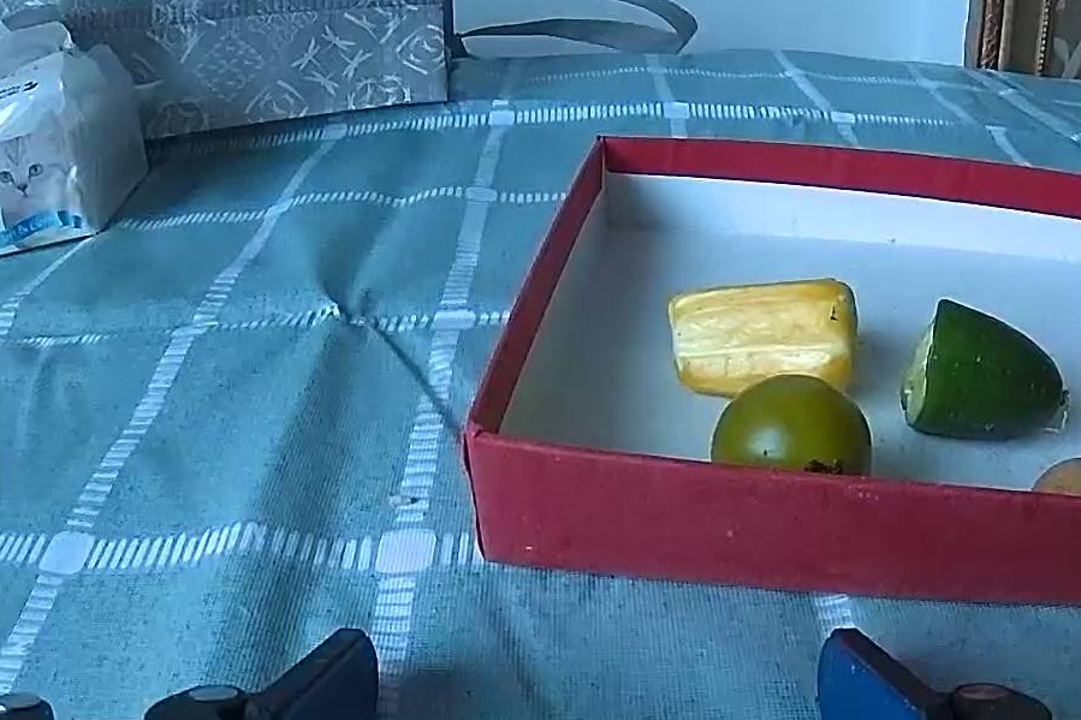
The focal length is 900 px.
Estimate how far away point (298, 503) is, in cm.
20.4
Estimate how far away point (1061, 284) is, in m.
0.29
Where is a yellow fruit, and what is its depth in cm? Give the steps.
Location: (732, 337)
Opposite edges: (672, 345), (856, 332)
Size in pixels = √((856 - 672)² + (345 - 332)²) = 184 px
True size ≈ 4.7 cm
Distance = focal length · true size / size in pixels = 900 · 4.7 / 184 = 23.0 cm
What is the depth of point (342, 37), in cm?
43.9
